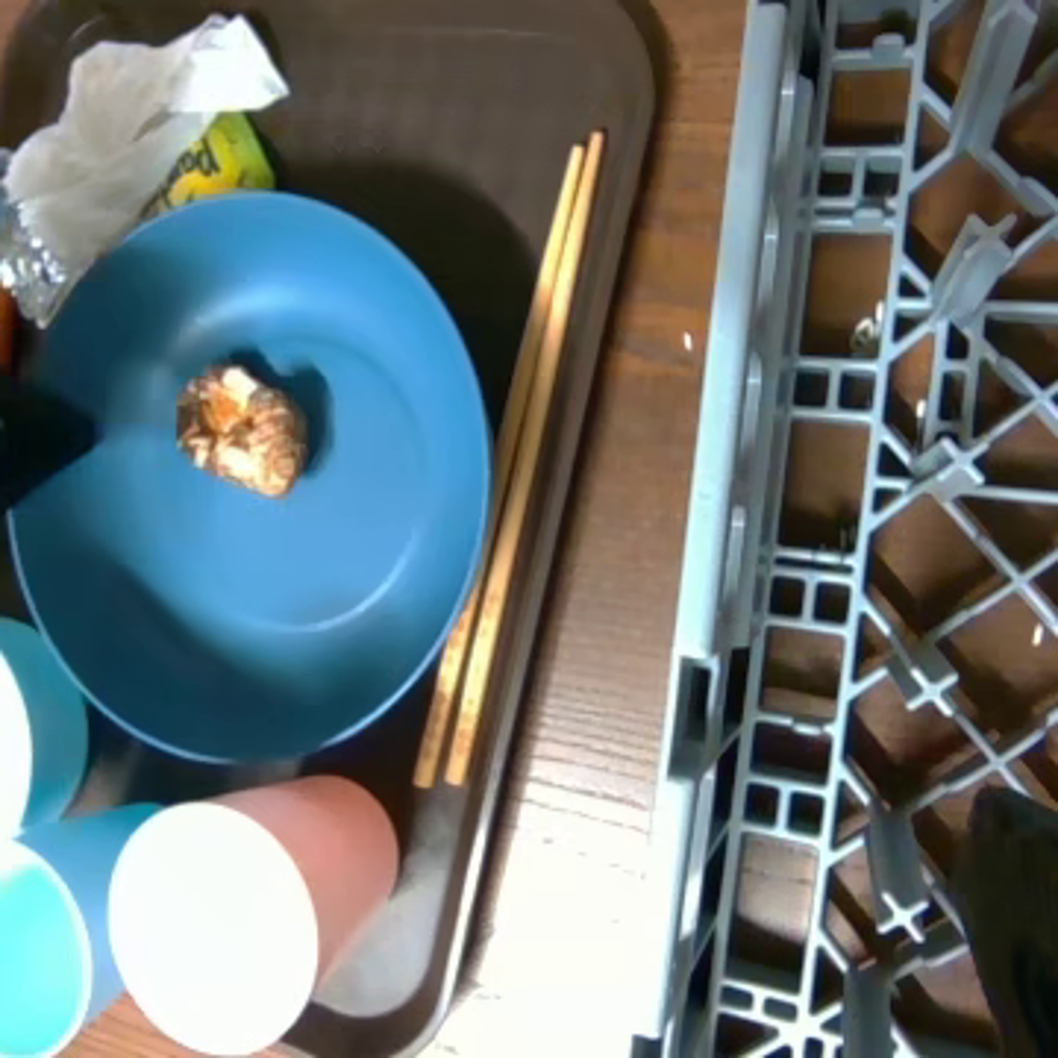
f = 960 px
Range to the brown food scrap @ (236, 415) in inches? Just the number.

14.3

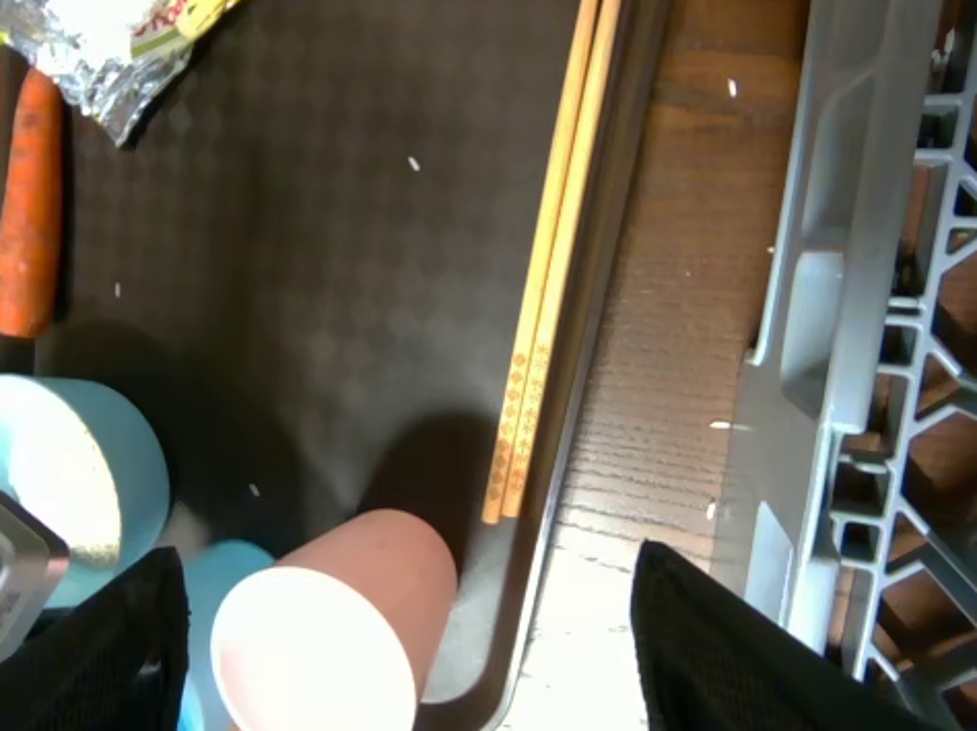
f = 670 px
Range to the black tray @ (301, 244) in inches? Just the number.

11.6

